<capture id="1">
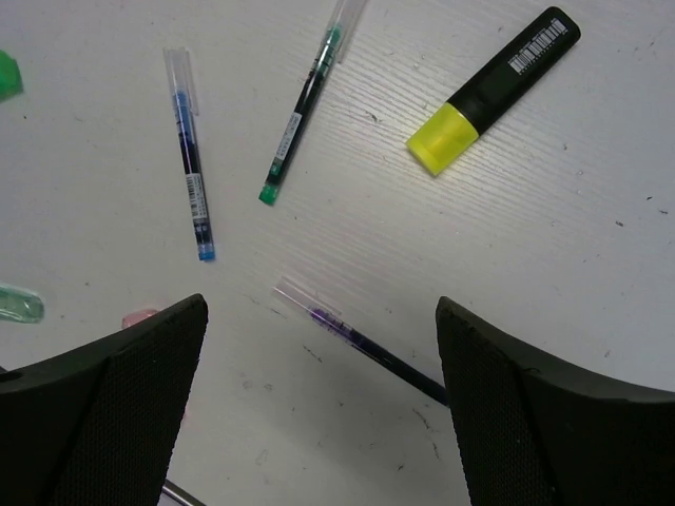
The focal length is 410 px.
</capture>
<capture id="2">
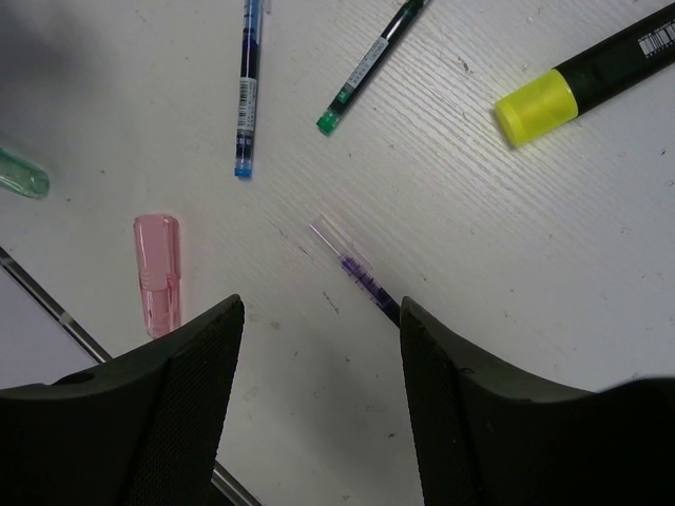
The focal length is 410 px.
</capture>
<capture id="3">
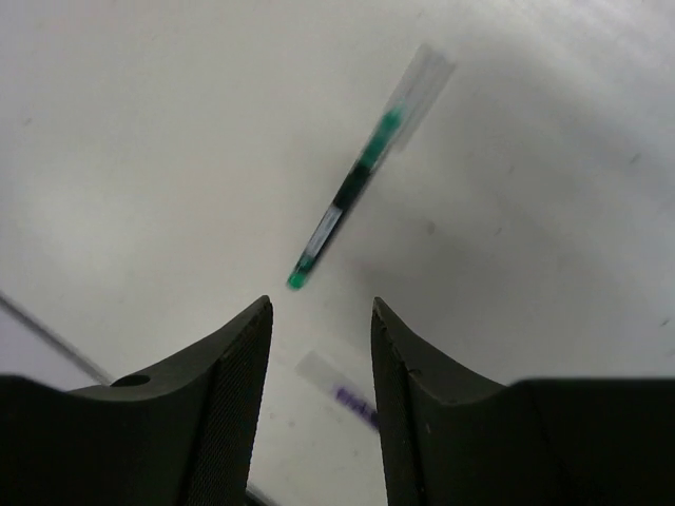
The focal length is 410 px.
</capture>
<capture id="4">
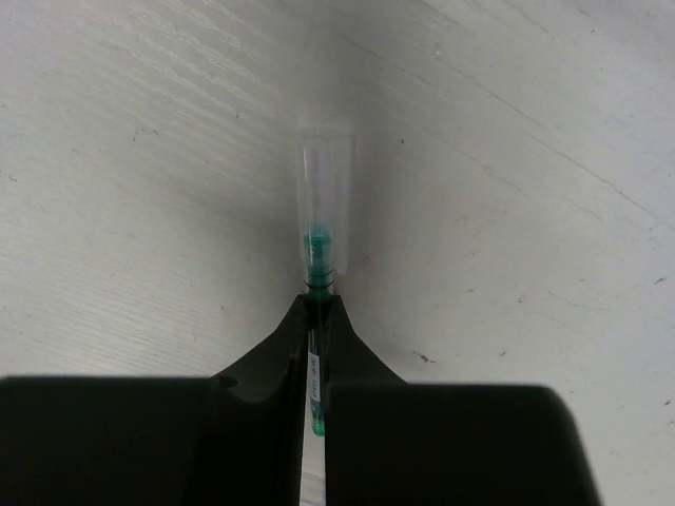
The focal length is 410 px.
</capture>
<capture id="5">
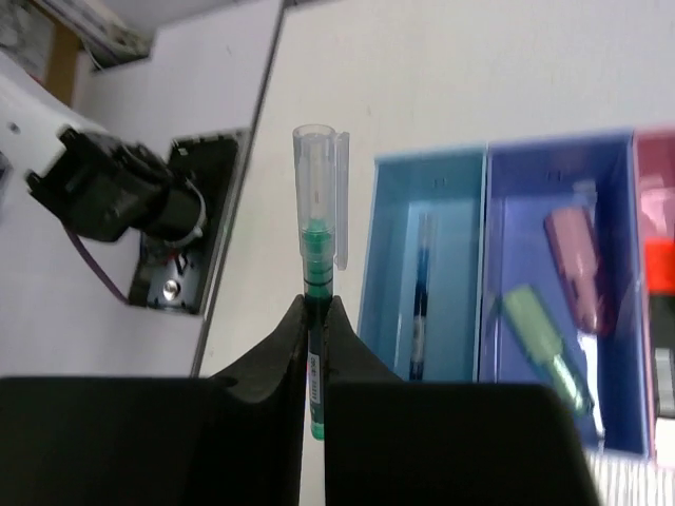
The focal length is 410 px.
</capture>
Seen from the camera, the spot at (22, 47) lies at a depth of 59.0 cm.
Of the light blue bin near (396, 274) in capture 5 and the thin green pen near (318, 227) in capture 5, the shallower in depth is the thin green pen.
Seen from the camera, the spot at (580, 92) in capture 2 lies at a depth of 20.0 cm.
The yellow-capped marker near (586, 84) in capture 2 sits 19.9 cm from the camera.
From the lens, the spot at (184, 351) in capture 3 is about 9.4 cm away.
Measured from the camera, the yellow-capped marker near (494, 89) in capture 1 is 22.2 cm away.
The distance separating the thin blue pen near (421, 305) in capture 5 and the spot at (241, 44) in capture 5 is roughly 40.4 cm.
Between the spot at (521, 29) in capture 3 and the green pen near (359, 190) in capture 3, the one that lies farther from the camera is the green pen near (359, 190) in capture 3.
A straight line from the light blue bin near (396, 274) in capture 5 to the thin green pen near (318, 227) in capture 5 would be 20.3 cm long.
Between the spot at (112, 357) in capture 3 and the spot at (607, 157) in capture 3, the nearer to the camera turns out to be the spot at (607, 157) in capture 3.
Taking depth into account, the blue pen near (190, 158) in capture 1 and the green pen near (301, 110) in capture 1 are 8.1 cm apart.
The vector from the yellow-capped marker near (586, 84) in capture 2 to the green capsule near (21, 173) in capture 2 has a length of 35.3 cm.
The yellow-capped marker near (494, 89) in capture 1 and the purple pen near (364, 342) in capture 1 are 16.4 cm apart.
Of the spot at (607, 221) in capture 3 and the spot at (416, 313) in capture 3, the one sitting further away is the spot at (416, 313) in capture 3.
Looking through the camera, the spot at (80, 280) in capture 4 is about 14.6 cm away.
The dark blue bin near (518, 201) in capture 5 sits 30.4 cm from the camera.
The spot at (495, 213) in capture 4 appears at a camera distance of 12.3 cm.
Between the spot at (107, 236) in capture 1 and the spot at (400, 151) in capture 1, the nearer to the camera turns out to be the spot at (400, 151) in capture 1.
